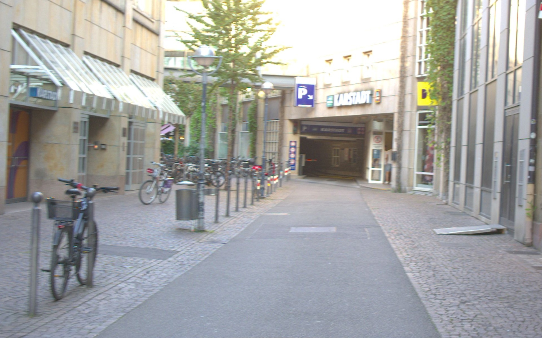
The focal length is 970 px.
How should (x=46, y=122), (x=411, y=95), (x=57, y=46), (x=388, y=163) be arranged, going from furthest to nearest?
1. (x=388, y=163)
2. (x=411, y=95)
3. (x=46, y=122)
4. (x=57, y=46)

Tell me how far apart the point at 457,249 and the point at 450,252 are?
50 cm

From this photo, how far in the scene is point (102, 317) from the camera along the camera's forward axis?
29.7ft

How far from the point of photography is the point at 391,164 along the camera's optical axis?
4542cm

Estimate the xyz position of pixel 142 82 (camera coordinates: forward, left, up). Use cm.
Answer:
(3161, 414, 269)

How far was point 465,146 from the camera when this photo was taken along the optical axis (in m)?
27.9

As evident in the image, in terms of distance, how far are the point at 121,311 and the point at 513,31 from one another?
1265 centimetres

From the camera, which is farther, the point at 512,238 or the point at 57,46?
the point at 57,46

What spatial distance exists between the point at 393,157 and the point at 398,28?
7351mm

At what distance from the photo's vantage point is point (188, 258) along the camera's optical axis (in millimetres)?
14369

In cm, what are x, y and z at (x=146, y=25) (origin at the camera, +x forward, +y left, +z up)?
(3092, 393, 446)

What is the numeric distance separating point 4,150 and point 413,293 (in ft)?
35.0

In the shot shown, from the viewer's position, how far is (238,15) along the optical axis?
37.1 meters

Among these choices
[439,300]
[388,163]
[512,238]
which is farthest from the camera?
[388,163]

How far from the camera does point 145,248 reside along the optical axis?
49.7 ft

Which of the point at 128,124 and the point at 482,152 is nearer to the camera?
the point at 482,152

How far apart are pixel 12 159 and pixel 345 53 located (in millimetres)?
28983

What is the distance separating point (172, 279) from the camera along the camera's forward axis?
11765 millimetres

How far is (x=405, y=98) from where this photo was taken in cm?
3972

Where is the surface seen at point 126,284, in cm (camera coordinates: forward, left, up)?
(1104, 162, -135)

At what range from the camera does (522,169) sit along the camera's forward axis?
1792 cm

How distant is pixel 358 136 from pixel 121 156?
26.2 metres

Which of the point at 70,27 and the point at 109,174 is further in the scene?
the point at 109,174
